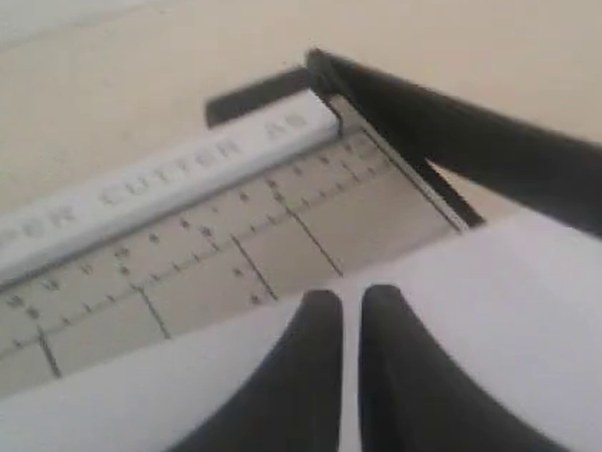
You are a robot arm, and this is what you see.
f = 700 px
[INFO] camera proximity the spot at x=146, y=22 vs the spot at x=212, y=385: the spot at x=212, y=385
[INFO] additional distance the spot at x=408, y=47 beyond the spot at x=502, y=374: 5.4 inches
[INFO] lens-to-spot at x=122, y=359 distance: 7.4 inches
[INFO] 3D distance between the spot at x=122, y=359 and the spot at x=105, y=339: 0.3 inches
[INFO] depth at the spot at x=255, y=293: 7.9 inches
